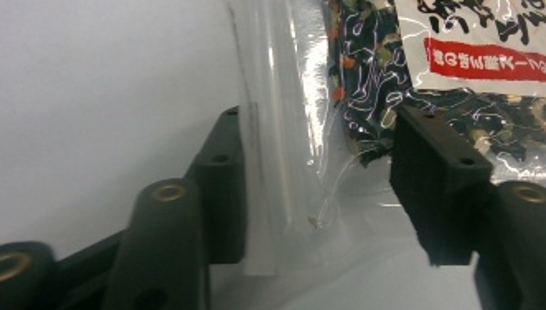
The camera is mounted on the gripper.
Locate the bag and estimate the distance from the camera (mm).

[482, 46], 123 mm

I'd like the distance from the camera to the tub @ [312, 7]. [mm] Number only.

Can't see any tub.

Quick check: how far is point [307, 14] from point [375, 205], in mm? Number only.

68

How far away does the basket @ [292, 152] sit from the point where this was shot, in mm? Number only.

No basket in this image.

